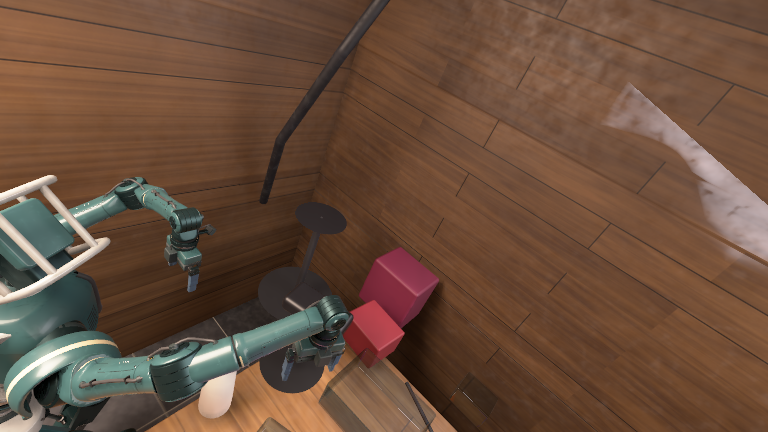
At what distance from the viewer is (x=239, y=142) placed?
5.131 feet

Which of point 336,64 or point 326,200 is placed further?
point 326,200

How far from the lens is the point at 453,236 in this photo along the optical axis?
1.65m

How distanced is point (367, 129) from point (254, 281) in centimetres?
132.1

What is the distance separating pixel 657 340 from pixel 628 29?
1.09 m

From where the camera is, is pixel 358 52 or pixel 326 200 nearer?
pixel 358 52

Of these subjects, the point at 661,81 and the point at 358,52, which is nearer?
the point at 661,81

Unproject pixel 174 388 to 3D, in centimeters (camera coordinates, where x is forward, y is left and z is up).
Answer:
(58.9, 36.9, -30.4)

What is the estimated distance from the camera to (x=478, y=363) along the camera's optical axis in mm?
1720

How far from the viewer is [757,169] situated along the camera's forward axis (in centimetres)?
98.6

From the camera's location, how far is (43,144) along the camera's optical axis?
1044mm

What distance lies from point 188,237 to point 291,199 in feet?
3.90

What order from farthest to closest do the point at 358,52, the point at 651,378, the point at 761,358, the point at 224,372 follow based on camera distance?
the point at 358,52
the point at 651,378
the point at 761,358
the point at 224,372

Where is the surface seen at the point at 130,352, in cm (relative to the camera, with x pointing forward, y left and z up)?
(184.5, 140.0, -75.4)

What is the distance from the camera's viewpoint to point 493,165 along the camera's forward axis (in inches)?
57.23

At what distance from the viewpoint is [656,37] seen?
105.6 centimetres

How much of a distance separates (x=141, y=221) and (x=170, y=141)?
390 millimetres

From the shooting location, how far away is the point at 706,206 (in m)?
1.07

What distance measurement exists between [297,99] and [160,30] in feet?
2.12

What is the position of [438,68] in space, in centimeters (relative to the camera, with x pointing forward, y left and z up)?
(150.9, -24.6, 66.6)

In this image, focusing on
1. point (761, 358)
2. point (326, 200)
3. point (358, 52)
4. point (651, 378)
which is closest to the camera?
point (761, 358)

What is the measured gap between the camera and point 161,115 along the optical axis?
1246mm

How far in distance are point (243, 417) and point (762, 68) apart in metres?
1.90
